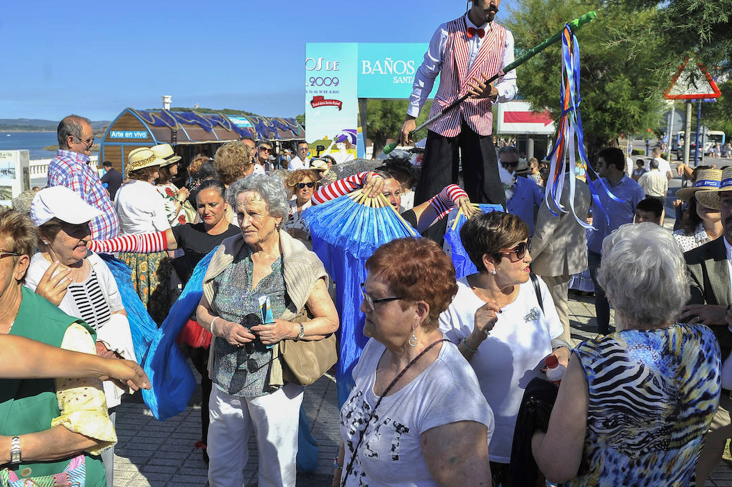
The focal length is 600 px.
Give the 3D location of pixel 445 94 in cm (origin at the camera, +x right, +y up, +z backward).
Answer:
(54, 102, -402)

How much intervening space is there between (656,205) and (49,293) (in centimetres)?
501

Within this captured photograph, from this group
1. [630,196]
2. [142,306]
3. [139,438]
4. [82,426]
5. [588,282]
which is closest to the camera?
[82,426]

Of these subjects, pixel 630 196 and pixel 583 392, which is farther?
pixel 630 196

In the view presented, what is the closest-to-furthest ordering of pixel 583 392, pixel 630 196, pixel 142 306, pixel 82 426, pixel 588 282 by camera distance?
1. pixel 583 392
2. pixel 82 426
3. pixel 142 306
4. pixel 630 196
5. pixel 588 282

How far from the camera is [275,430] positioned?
3047mm

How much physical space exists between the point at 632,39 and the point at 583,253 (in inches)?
83.1

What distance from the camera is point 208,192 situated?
438 centimetres

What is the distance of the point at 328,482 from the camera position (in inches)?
152

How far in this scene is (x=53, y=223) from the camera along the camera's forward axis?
10.1 feet

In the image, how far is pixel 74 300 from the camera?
308cm

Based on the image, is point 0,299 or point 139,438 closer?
point 0,299

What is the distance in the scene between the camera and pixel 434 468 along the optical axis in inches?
72.6

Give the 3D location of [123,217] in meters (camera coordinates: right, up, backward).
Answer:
(-2.06, 0.22, -5.18)

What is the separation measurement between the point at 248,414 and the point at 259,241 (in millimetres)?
888

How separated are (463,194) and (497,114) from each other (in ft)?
56.0

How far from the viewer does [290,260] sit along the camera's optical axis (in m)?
3.09

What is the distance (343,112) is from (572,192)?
16.6 metres

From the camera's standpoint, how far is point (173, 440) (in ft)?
14.7

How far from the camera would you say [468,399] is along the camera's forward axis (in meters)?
1.88

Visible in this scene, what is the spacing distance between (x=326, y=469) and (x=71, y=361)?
7.71 feet

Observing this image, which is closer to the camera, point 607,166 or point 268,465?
point 268,465

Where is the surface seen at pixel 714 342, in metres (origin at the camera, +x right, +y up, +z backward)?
(1.17, -0.33, -1.96)
